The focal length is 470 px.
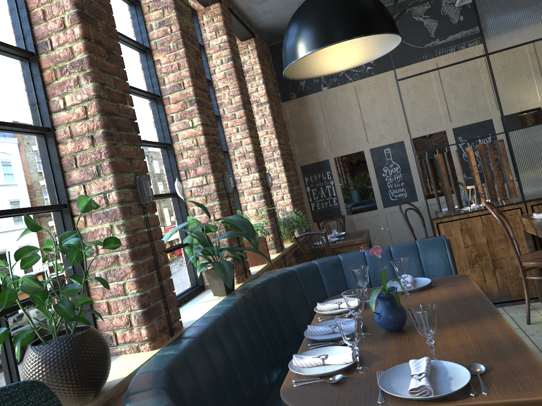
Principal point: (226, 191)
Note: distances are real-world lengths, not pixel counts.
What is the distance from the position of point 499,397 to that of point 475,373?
169mm

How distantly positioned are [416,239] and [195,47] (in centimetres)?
351

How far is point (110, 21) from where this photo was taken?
2.24 metres

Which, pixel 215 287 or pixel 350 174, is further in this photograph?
pixel 350 174

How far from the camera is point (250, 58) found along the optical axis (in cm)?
550

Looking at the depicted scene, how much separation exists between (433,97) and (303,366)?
4.77 metres

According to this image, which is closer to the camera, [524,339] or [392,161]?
[524,339]

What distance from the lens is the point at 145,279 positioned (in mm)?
2005

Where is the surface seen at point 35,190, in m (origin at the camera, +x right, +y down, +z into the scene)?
(-0.79, 0.00, 1.91)

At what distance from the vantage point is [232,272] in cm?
262

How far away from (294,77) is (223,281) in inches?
48.7

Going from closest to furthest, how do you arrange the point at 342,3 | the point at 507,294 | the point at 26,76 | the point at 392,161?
the point at 342,3 → the point at 26,76 → the point at 507,294 → the point at 392,161

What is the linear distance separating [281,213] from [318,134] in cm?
131

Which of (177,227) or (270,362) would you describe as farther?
(177,227)

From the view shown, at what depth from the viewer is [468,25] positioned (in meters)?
5.49

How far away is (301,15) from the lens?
194cm

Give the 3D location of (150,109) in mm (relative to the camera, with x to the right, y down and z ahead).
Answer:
(-508, -542, 3105)

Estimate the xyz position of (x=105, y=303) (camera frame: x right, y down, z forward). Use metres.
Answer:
(-0.52, 0.48, 2.00)

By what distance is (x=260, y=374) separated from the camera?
2.34m

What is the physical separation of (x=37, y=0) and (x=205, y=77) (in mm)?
1519

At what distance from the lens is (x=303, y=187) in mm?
6152

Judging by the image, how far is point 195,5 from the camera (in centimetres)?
427

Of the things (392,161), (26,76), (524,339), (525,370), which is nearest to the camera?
(525,370)
